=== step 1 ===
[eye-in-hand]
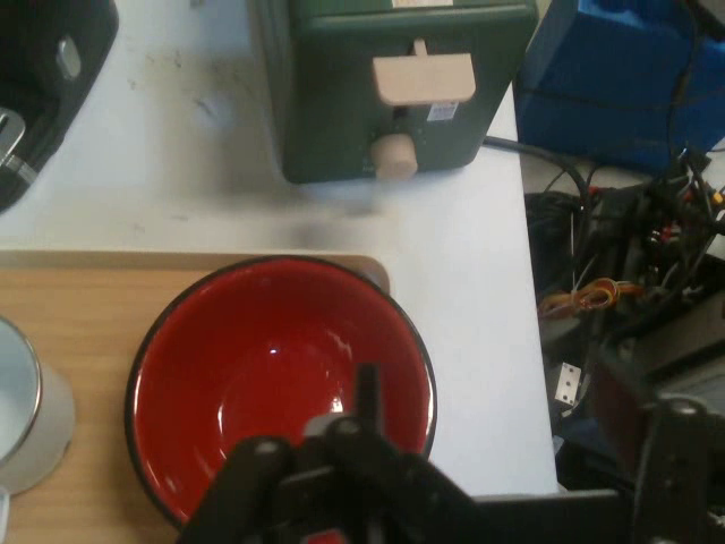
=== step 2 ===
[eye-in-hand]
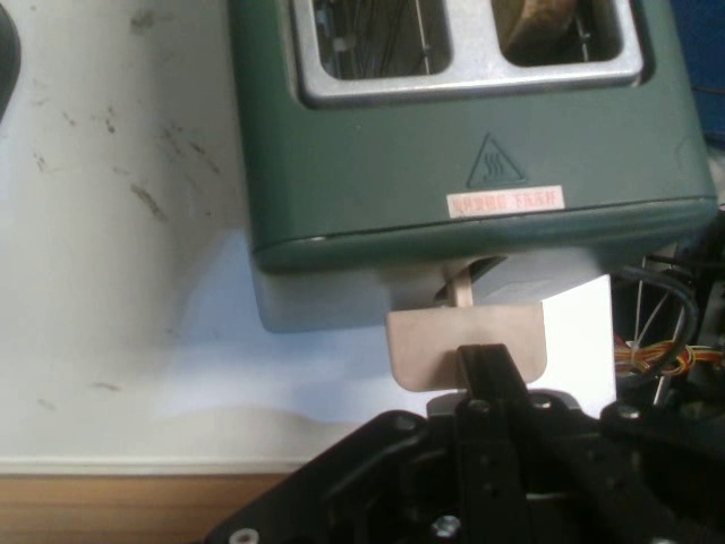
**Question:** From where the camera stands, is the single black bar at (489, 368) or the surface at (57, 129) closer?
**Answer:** the single black bar at (489, 368)

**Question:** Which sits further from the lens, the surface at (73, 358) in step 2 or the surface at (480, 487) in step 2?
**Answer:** the surface at (73, 358) in step 2

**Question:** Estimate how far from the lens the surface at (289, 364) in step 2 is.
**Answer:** ~31.8 centimetres

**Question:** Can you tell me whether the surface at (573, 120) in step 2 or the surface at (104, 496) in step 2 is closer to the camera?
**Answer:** the surface at (573, 120) in step 2

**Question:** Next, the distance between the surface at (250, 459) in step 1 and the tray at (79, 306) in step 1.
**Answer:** ~33.4 centimetres

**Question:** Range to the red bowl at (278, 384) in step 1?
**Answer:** ~40.2 centimetres

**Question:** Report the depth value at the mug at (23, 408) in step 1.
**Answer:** ~31.2 centimetres

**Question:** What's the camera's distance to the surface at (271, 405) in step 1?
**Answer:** ~39.8 centimetres

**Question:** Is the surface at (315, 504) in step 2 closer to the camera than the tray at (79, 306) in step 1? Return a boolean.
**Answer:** true

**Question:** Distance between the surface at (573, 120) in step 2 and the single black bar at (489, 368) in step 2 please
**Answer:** ~7.1 centimetres

